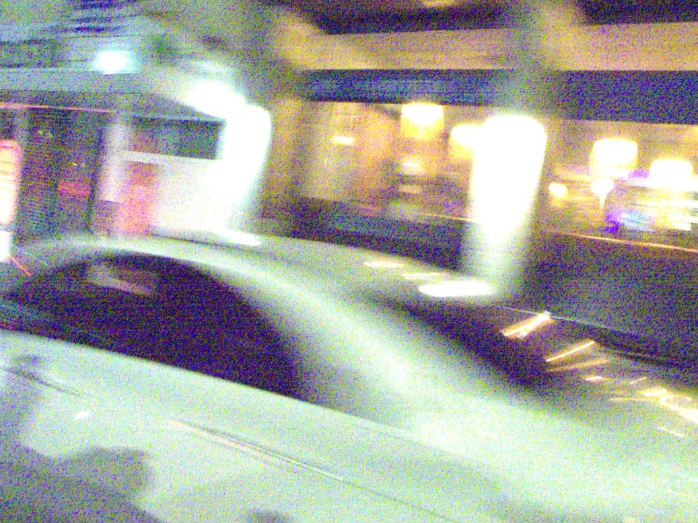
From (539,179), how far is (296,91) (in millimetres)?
3938

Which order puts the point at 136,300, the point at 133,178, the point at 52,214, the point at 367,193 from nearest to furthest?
1. the point at 136,300
2. the point at 133,178
3. the point at 367,193
4. the point at 52,214

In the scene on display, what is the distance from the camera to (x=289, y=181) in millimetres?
9747

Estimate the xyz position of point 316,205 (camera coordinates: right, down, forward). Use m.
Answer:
(-0.50, -0.82, 10.01)

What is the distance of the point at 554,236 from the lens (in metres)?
7.68

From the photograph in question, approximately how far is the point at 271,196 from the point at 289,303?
24.9 feet

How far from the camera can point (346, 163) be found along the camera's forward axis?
938 centimetres

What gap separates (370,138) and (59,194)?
6477mm

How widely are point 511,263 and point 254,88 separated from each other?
4438mm

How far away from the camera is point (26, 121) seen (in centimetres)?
1270

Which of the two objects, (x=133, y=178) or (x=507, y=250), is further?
(x=133, y=178)

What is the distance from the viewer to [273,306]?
2197 mm

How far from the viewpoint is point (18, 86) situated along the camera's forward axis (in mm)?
9954

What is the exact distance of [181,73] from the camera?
8.66 m

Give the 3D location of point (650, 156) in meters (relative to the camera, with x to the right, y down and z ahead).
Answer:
(6.51, -2.18, 14.15)

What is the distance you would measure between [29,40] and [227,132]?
308 cm

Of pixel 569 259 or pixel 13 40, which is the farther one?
pixel 13 40

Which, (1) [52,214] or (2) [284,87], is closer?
(2) [284,87]

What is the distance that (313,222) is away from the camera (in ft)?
31.8

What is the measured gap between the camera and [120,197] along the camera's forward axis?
1096 centimetres

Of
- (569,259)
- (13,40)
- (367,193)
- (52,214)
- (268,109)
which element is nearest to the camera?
(569,259)

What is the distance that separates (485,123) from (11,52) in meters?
9.63

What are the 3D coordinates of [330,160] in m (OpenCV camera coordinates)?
(-0.29, -1.53, 10.44)
